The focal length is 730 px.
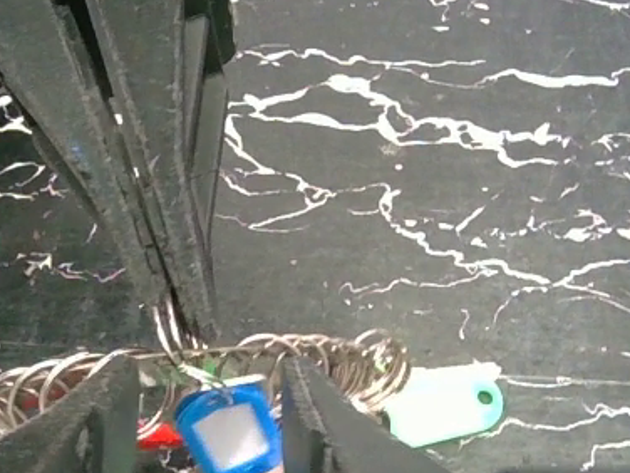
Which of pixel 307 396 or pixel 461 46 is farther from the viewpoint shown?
pixel 461 46

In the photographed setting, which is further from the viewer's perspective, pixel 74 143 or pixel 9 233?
pixel 9 233

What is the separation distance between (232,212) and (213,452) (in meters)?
0.177

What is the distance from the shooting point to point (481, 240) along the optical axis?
0.317m

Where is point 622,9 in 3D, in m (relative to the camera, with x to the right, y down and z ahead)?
(0.159, -0.118, 0.403)

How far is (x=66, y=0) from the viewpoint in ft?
0.476

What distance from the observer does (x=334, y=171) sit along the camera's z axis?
1.111 ft

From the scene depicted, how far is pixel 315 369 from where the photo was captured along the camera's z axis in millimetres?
129

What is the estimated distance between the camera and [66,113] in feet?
0.462

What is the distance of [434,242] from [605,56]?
0.147 meters

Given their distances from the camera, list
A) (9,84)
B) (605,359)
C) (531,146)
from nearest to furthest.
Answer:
1. (9,84)
2. (605,359)
3. (531,146)

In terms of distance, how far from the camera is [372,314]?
296mm

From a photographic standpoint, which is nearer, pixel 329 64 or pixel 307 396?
pixel 307 396

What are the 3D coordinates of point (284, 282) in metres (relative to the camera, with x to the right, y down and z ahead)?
(-0.014, 0.020, 0.304)

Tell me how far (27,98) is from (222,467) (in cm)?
8.9

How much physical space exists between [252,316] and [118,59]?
16.9 centimetres

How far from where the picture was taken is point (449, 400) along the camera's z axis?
266 mm

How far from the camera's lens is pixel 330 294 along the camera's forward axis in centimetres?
30.1

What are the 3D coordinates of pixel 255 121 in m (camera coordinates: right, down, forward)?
(-0.030, -0.055, 0.357)

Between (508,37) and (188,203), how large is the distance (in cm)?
28.7

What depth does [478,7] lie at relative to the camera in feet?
1.330

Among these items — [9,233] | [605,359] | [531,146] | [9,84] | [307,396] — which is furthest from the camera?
[531,146]

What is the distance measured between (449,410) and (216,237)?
123 millimetres
